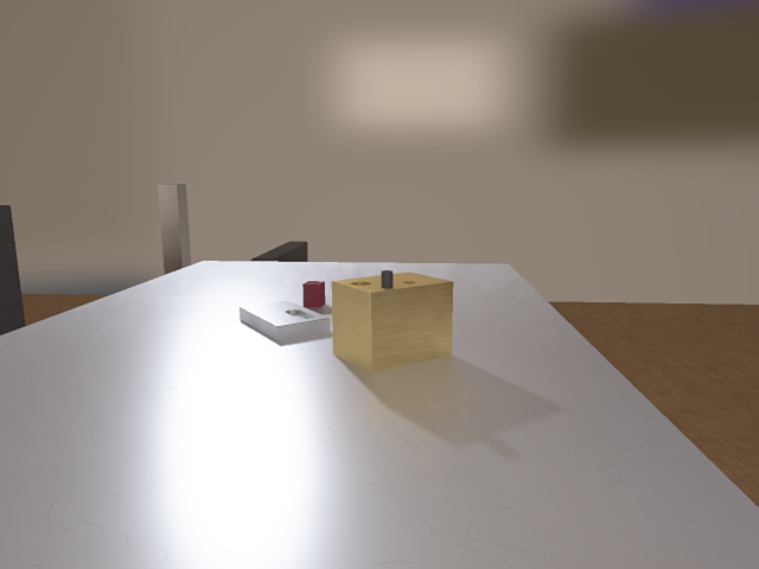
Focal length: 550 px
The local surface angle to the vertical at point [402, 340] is 0°.
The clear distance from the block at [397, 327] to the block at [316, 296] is 0.180 m.
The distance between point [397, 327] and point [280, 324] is 0.155 m.
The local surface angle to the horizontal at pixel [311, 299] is 90°.
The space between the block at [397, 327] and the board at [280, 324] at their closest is 0.072 m.
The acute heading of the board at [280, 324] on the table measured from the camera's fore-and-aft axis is 34°.
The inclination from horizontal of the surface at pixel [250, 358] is 0°.
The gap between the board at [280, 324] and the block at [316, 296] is 0.031 m.
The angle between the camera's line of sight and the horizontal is 11°.
